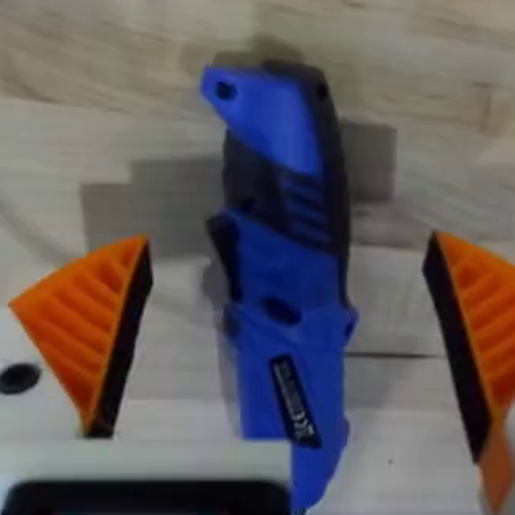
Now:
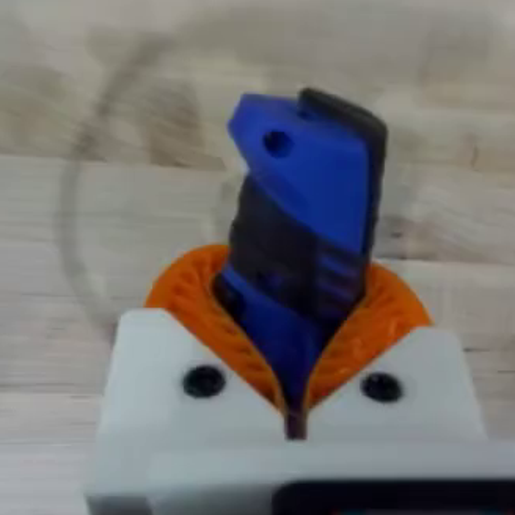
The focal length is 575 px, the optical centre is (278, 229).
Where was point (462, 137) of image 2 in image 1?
[471, 84]
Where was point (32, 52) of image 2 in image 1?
out of view
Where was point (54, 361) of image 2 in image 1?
out of view
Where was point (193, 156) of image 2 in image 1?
[66, 85]
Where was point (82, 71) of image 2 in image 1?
out of view
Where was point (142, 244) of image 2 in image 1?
out of view
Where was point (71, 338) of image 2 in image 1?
out of view
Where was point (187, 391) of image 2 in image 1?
on the gripper
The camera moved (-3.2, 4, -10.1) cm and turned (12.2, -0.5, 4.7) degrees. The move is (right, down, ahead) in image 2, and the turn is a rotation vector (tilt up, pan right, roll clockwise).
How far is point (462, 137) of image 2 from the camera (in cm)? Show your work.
In image 1: (471, 84)
Lens distortion: small
With the camera's turn undone = (471, 84) rotated by (-12.2, 0.5, -4.7) degrees = (463, 194)
Disparity in y = 194 - 137 = 57 px
Pixels from centre = 194 - 229 = -35 px
Depth = (focal length × move down - pixels from centre × move ahead) / disparity = (575 × 4 - (-35) × (-10.1)) / 57 = (2300 - 353.5) / 57 = 1946.5 / 57 = 34.1 cm
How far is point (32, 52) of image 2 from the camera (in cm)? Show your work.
In image 1: out of view, so can't triangulate
Depth by eye ≈ 29.3 cm
